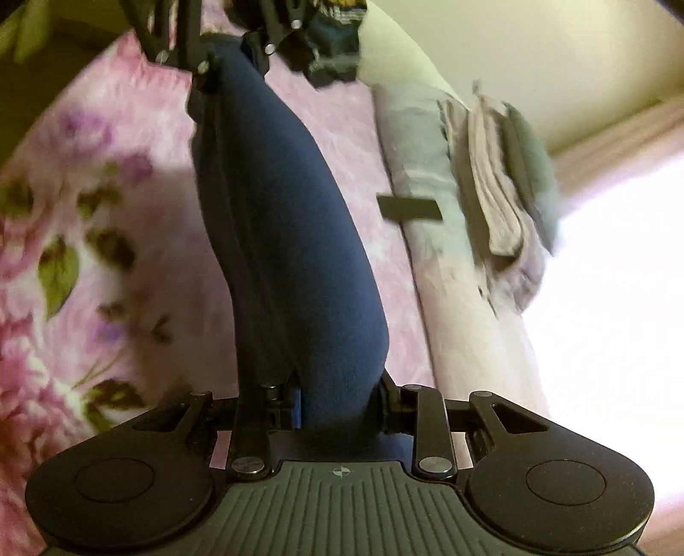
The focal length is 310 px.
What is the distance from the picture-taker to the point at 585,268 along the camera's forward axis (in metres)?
1.242

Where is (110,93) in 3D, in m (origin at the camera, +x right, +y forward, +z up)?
(-0.307, 0.275, 0.271)

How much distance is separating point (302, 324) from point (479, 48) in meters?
1.599

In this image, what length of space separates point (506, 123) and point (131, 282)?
3.546 feet

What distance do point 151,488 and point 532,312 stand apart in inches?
67.86

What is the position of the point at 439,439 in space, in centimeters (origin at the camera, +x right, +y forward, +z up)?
(2.4, 6.5, -3.4)

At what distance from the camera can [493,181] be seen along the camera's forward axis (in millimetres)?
784

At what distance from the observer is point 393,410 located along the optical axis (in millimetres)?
89

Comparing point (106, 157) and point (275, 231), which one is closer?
point (275, 231)

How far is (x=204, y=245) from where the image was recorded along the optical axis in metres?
0.328

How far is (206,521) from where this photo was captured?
0.040m

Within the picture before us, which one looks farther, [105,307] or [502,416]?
[105,307]

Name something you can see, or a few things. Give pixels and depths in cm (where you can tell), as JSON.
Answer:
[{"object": "pink flowered bedsheet", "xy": [86, 205], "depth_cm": 22.9}, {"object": "bright window glare", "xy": [619, 265]}, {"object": "blue garment", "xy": [281, 223], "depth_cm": 10.1}]

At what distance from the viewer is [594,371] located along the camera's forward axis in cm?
110.0

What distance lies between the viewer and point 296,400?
0.299 feet

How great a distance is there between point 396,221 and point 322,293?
0.655m

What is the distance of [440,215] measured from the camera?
2.386 ft

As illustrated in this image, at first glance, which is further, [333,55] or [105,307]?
[333,55]
